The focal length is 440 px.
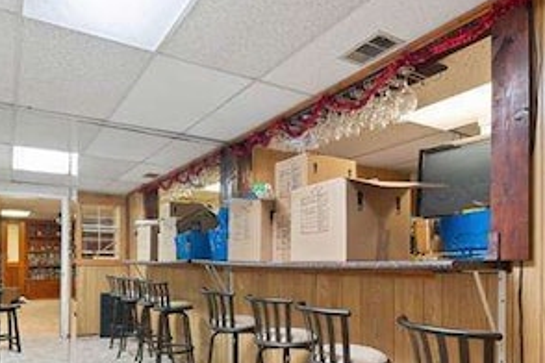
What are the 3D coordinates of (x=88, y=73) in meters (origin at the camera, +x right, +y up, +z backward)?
(-1.11, 0.63, -2.70)

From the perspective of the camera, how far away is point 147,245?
4.66m

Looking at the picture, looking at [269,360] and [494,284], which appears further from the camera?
[269,360]

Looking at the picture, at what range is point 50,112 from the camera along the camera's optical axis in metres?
3.31

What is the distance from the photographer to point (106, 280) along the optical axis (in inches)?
220

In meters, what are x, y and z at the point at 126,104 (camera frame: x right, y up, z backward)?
(-1.05, 0.52, -3.19)

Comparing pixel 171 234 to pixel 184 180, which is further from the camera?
pixel 184 180

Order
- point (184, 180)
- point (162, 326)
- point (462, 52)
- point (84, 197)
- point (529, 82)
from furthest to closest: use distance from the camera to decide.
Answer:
point (84, 197), point (184, 180), point (162, 326), point (462, 52), point (529, 82)

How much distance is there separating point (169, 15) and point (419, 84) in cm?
142

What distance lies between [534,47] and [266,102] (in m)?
1.70

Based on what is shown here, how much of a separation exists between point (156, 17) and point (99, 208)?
415 centimetres

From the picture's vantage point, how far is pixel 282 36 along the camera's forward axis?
90.2 inches

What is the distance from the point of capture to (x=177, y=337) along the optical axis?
4.52 meters

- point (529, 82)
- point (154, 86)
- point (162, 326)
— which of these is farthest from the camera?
point (162, 326)

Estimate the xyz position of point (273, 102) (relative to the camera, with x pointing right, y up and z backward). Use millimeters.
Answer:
(-3, 526, -3167)

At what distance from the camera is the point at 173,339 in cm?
453

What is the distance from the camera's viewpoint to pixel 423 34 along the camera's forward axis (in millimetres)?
2289

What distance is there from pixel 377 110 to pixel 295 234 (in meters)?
0.89

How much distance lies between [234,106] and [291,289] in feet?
4.50

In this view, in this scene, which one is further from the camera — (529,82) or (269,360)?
(269,360)

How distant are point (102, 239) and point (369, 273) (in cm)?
420

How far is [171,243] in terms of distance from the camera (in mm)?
4047

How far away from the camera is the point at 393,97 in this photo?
2.63 m
